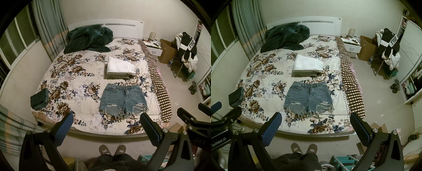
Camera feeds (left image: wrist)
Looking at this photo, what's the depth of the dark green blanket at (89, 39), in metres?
That's 1.11 m.

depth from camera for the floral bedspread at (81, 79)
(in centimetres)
About 91 cm from the camera.

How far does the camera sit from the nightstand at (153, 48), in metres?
I'd say 1.42 m.

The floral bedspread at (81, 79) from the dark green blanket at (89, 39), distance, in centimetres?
Around 72 cm, point to point.

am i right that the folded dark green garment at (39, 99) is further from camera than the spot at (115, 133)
yes

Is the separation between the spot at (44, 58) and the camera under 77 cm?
no

